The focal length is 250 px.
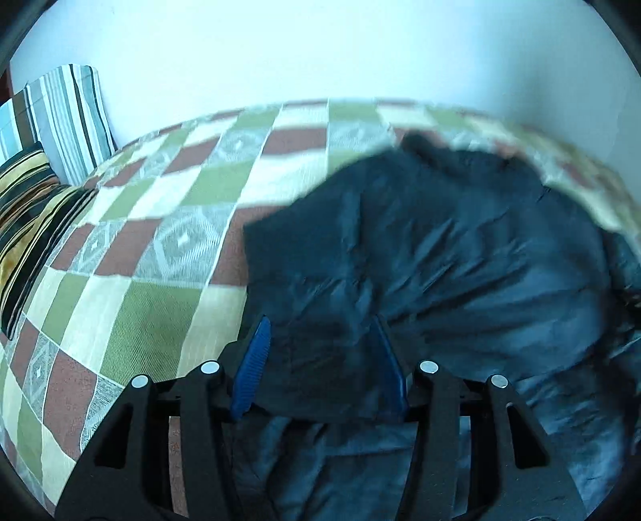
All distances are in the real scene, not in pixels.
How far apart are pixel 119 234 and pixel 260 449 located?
31.8 cm

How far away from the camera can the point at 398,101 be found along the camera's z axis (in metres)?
0.456

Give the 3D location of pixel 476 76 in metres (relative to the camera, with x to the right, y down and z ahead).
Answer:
(0.384, -0.451, 0.388)

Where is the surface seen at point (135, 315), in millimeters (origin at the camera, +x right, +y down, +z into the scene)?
(-168, 50, 173)

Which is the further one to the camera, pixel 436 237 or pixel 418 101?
pixel 418 101

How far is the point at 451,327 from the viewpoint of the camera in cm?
13.4

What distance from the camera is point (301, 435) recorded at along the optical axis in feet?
0.337

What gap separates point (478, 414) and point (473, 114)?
0.633m

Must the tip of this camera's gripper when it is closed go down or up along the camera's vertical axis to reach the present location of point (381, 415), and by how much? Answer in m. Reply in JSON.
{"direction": "down", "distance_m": 0.044}

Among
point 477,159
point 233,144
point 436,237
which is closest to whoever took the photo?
point 436,237

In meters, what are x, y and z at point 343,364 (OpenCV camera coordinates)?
(0.013, 0.057, 0.126)

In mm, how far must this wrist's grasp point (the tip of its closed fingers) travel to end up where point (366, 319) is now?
31

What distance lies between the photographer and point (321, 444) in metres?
0.099

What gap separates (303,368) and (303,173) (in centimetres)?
22.4

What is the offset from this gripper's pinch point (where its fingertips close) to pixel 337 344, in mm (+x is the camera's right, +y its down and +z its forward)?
(10, 13, 3)

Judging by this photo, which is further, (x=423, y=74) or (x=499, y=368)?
(x=423, y=74)

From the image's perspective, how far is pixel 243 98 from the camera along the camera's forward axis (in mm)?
514

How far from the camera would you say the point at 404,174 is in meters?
0.216

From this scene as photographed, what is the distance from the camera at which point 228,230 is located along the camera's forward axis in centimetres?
23.0

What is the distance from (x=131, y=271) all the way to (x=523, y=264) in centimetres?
38.1

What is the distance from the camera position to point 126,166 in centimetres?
41.2

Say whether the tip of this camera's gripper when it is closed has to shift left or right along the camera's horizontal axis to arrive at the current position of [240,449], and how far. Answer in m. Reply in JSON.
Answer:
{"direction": "left", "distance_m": 0.042}

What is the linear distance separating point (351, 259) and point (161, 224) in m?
0.231

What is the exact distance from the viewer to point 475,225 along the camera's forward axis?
18.7 centimetres

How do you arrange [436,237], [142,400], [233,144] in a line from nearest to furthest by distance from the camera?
[142,400], [436,237], [233,144]

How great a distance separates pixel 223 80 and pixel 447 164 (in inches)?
22.84

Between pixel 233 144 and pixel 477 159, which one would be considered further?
pixel 233 144
